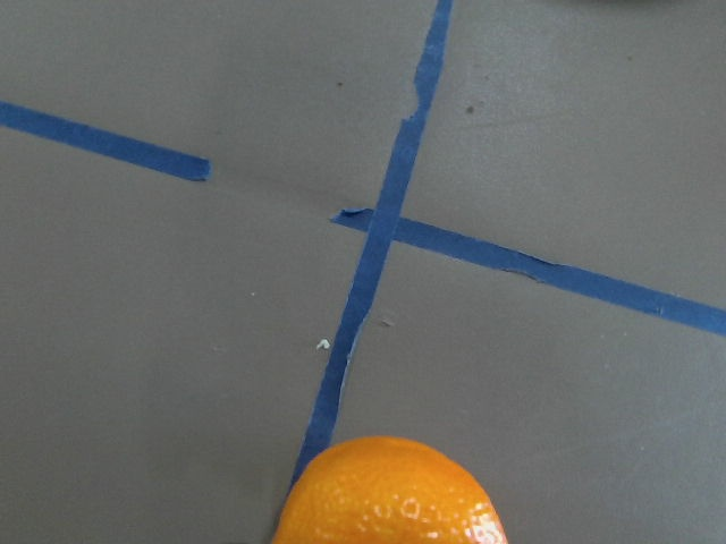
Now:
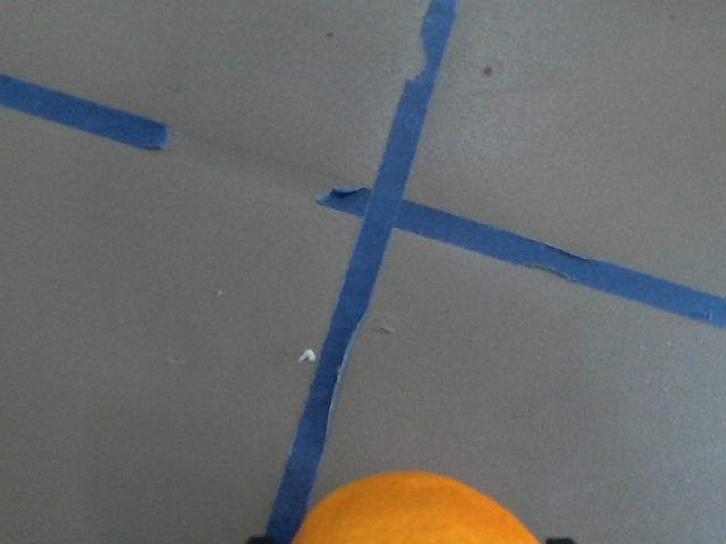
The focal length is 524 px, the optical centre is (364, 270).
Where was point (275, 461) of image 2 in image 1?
[297, 429]
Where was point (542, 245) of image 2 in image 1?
[517, 253]
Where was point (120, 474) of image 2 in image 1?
[176, 438]
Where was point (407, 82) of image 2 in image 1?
[403, 121]
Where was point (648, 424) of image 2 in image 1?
[607, 401]
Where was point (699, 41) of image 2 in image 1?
[652, 78]
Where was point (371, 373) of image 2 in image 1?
[375, 358]
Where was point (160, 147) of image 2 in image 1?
[205, 179]
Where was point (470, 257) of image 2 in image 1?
[456, 264]
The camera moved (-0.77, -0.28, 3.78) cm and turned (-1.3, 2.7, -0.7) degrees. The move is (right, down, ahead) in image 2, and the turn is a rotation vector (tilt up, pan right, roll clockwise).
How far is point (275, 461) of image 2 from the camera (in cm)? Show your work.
Same point in image 1: (297, 429)
Lens distortion: small
With the camera's turn undone = (297, 429) rotated by (1.3, -2.7, 0.7) degrees = (270, 416)
Disparity in y = 416 - 461 = -45 px
Pixels from centre = 416 - 270 = 146 px
Depth = (focal length × move down - pixels from centre × move ahead) / disparity = (524 × (-0.28) - 146 × 3.78) / (-45) = (-146.72 - 551.88) / (-45) = -698.6 / (-45) = 15.5 cm
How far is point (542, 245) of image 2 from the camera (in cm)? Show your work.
Same point in image 1: (517, 253)
Lens distortion: small
With the camera's turn undone = (517, 253) rotated by (1.3, -2.7, 0.7) degrees = (491, 243)
Disparity in x = 491 - 542 = -51 px
Pixels from centre = 491 - 364 = 127 px
Depth = (focal length × move right - pixels from centre × move ahead) / disparity = (524 × (-0.77) - 127 × 3.78) / (-51) = (-403.48 - 480.06) / (-51) = -883.54 / (-51) = 17.3 cm
